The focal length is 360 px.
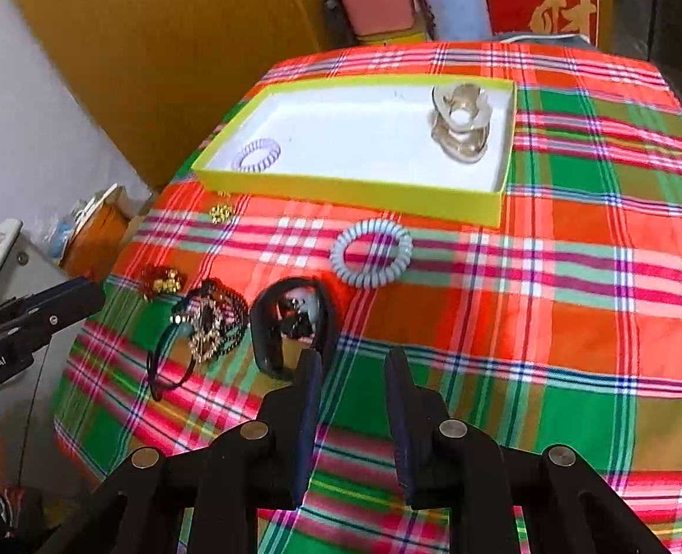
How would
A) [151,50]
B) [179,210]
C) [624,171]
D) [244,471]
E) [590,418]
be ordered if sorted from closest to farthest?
[244,471]
[590,418]
[624,171]
[179,210]
[151,50]

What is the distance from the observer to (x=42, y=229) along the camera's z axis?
0.711 m

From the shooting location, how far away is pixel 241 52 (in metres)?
0.729

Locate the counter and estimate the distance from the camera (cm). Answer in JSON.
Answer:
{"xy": [586, 288], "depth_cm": 18.0}

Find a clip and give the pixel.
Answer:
(461, 124)

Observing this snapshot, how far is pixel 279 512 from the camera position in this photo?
0.164m

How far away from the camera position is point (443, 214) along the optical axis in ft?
0.766

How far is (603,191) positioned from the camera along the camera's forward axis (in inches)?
8.24

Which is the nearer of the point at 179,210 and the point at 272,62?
the point at 179,210

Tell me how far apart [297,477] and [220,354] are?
0.580ft

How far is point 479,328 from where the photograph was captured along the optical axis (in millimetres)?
191

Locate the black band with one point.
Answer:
(294,323)

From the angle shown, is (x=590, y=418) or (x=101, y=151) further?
(x=101, y=151)

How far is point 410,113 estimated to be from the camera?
0.315 metres

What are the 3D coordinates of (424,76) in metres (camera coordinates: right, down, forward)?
(0.078, -0.189, 0.296)

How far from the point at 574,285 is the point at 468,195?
86 mm

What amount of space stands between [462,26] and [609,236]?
0.969 metres

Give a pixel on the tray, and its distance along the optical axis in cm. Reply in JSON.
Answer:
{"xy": [352, 185], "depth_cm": 24.4}

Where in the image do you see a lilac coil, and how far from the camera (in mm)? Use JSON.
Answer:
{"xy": [257, 155], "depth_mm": 343}

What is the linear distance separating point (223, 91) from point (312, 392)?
3.116 ft

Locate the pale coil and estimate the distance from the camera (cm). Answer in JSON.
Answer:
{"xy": [371, 253], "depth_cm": 24.1}

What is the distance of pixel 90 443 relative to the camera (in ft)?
0.722

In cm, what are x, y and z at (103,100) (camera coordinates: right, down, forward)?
(-75.4, -55.0, 85.1)
